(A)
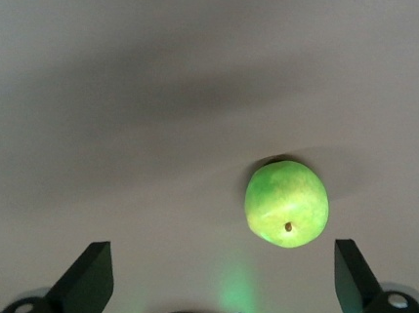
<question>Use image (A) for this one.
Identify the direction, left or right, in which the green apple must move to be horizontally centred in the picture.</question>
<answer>Left</answer>
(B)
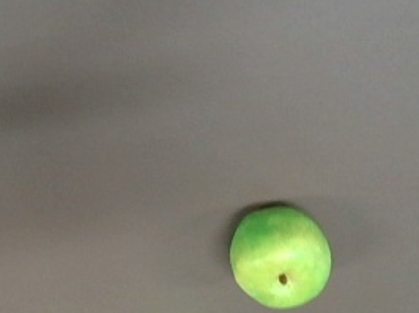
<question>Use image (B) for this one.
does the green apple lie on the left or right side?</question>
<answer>Right</answer>
